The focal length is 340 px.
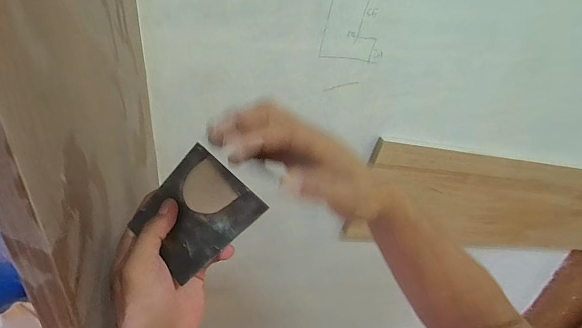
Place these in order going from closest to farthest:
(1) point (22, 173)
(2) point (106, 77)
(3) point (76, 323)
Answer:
(1) point (22, 173)
(3) point (76, 323)
(2) point (106, 77)

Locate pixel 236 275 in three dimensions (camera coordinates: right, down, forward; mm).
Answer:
(-136, 278, 844)

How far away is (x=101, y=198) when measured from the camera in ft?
0.964

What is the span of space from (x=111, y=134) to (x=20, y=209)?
152 millimetres

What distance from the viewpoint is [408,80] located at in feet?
1.818

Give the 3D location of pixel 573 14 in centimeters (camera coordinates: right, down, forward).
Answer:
(47.0, -24.9, 56.2)

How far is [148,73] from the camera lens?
18.65 inches

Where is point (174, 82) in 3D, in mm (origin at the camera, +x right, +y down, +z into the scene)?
(-165, -116, 479)

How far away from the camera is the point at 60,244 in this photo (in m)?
0.220

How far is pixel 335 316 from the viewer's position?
2.944ft

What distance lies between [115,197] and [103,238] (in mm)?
50

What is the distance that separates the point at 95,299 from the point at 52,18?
21.7 cm

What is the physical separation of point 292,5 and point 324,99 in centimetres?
14.6

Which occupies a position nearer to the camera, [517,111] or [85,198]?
[85,198]

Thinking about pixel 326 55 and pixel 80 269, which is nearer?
pixel 80 269

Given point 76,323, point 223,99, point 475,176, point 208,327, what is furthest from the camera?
point 208,327

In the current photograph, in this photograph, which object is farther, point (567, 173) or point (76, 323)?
point (567, 173)

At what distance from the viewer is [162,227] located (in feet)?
0.948

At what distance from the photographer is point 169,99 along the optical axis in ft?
1.594

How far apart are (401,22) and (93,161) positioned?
1.463 feet

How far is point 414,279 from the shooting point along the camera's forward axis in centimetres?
36.7

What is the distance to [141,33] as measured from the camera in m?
0.449

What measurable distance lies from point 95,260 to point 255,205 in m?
0.139
